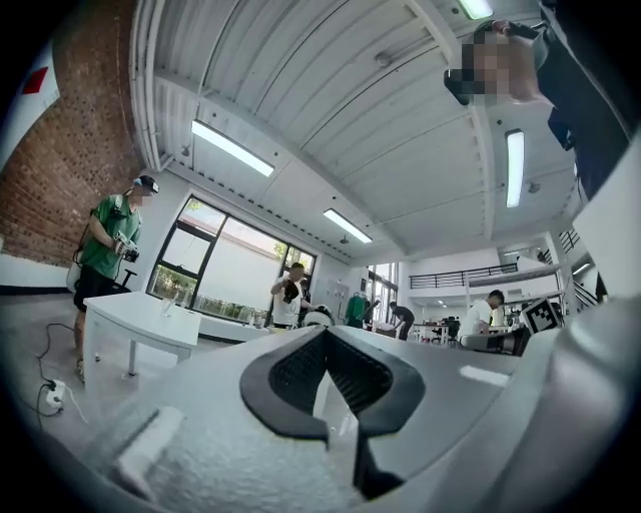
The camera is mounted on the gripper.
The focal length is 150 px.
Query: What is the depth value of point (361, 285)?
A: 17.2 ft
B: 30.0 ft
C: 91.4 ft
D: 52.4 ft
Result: A
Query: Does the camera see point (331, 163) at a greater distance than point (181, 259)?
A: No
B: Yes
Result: A
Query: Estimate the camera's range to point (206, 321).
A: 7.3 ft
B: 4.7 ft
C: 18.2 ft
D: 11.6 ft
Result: A
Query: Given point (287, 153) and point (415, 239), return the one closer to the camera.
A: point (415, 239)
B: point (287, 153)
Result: B
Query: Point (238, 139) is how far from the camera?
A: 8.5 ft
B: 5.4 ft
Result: B
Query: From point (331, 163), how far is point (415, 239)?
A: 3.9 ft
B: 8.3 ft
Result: B
